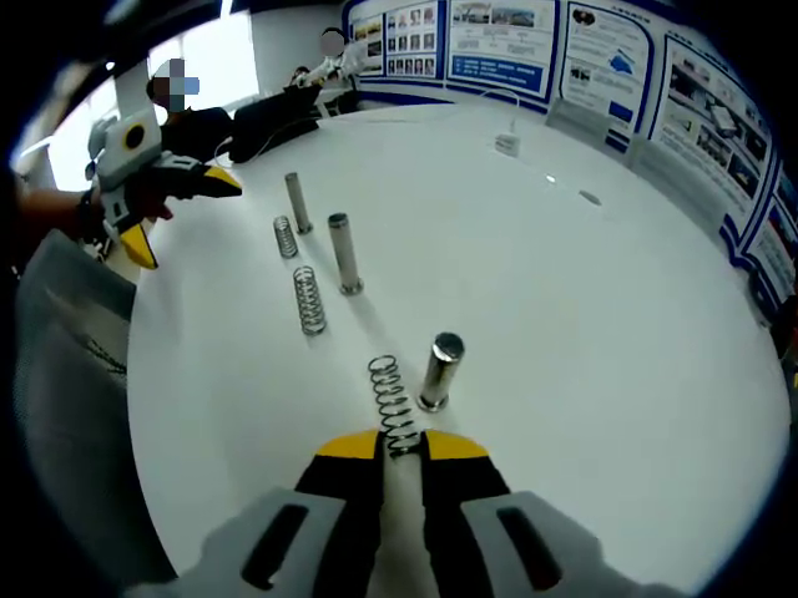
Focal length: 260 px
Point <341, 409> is 0.0 cm above the table.
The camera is 13.5 cm above the table.
